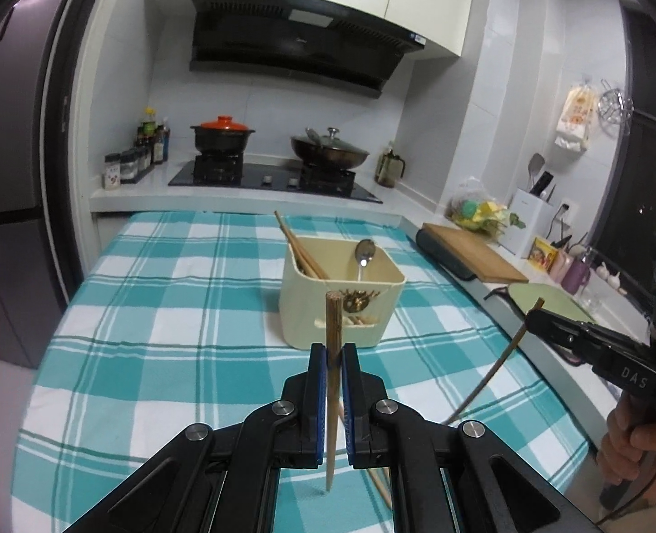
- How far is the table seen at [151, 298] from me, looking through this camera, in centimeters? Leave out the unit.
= 40.5
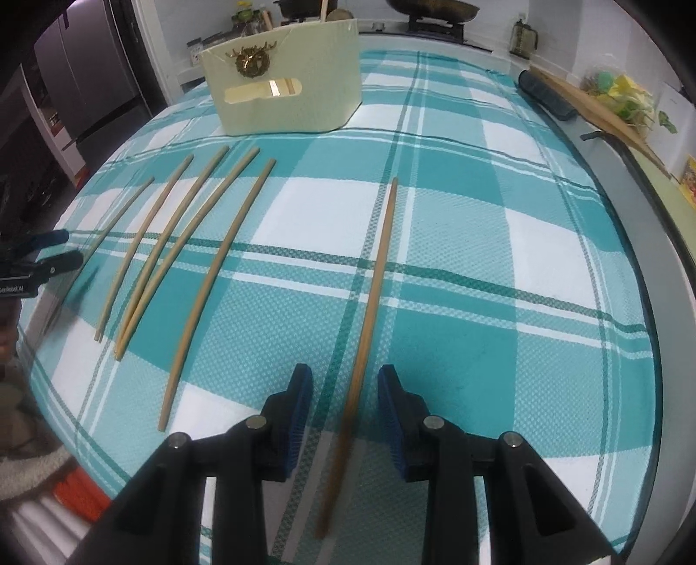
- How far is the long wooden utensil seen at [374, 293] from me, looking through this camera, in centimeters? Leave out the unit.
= 14.7
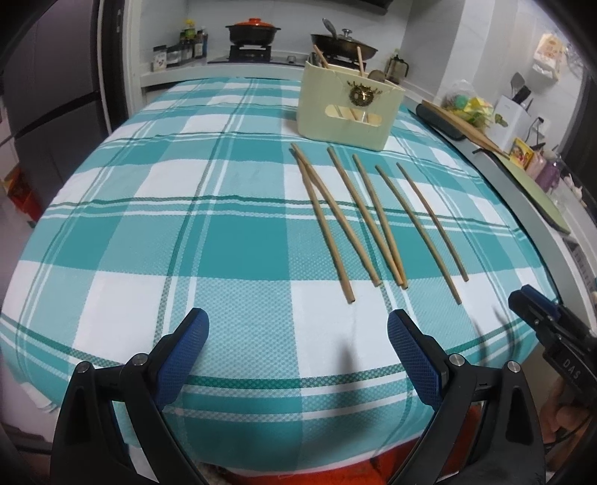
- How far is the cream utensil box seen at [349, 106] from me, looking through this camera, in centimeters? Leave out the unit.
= 29.8
